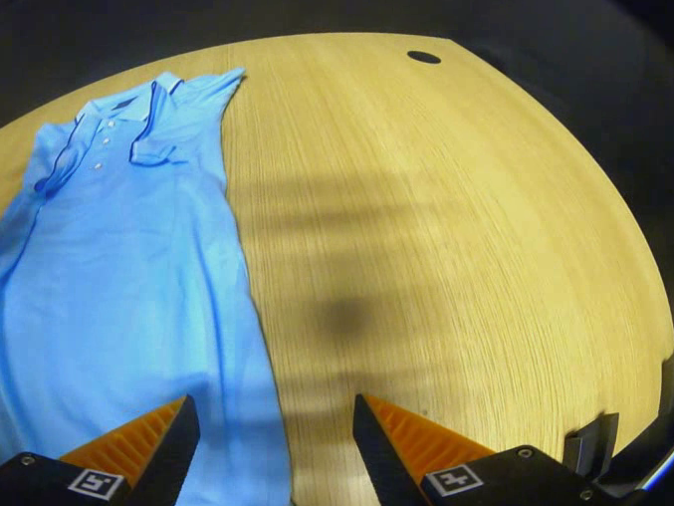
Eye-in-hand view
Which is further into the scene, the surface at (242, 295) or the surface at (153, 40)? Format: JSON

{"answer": "surface at (153, 40)"}

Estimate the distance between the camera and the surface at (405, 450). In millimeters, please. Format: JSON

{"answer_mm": 91}

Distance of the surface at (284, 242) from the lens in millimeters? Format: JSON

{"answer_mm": 213}

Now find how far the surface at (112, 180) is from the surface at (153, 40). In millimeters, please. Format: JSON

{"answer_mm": 373}

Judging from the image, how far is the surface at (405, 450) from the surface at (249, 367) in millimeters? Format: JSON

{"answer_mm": 106}

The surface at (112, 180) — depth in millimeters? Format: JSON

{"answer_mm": 235}

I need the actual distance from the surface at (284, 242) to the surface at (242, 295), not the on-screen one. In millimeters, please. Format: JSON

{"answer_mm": 51}

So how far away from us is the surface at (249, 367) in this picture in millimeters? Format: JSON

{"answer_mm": 164}

